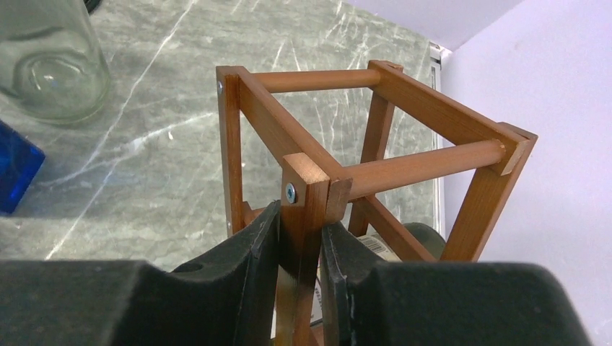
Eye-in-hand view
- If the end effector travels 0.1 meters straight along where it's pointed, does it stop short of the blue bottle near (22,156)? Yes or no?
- no
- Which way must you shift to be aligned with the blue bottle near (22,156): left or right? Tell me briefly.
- To center on the blue bottle near (22,156), the arm must translate left.
